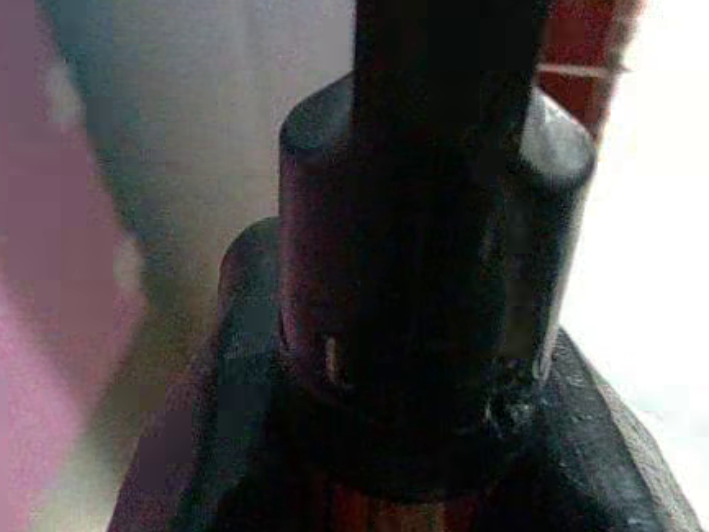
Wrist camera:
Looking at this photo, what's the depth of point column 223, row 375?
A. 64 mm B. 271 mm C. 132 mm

A

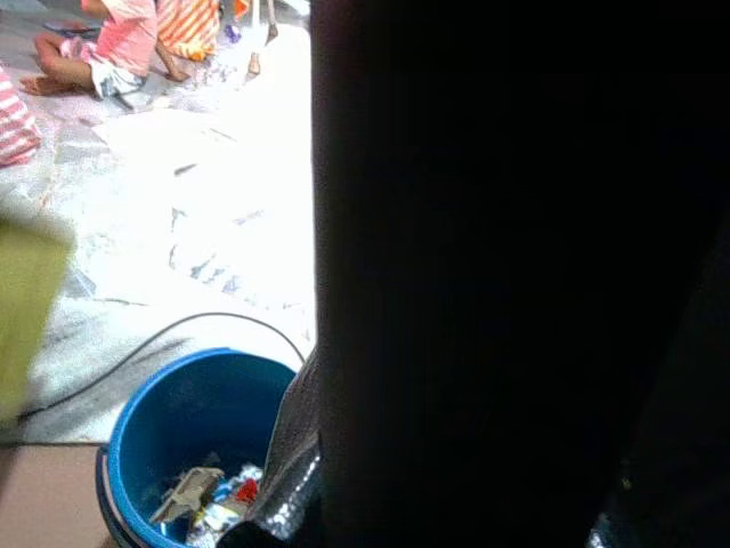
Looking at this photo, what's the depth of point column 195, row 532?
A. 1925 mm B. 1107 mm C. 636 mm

C

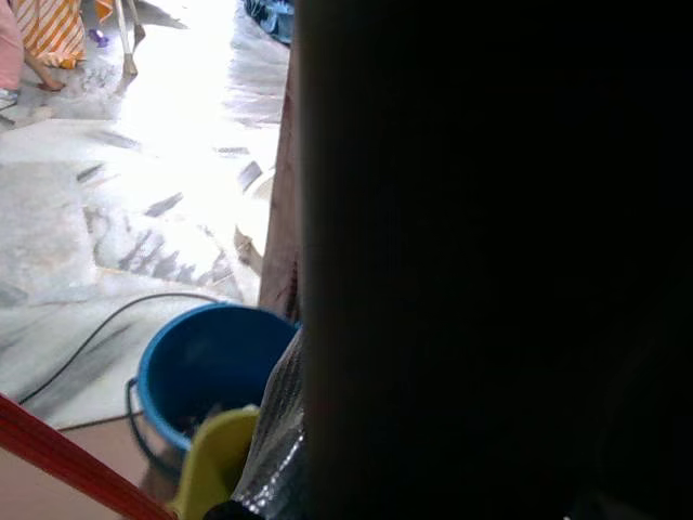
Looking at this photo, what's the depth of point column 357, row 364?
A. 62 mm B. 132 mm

A

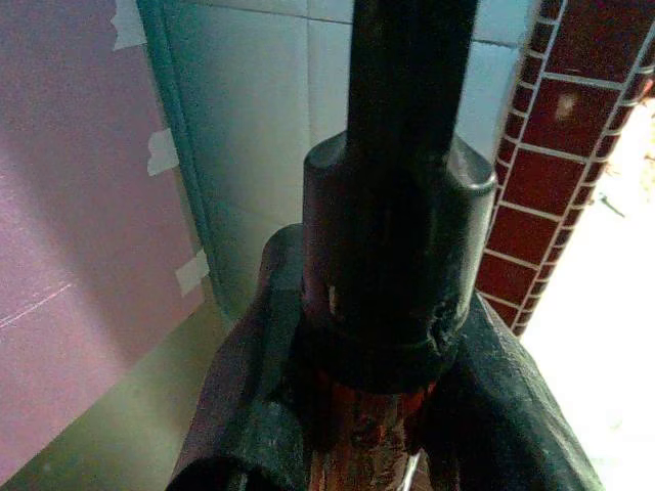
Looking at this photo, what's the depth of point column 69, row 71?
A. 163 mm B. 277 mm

B

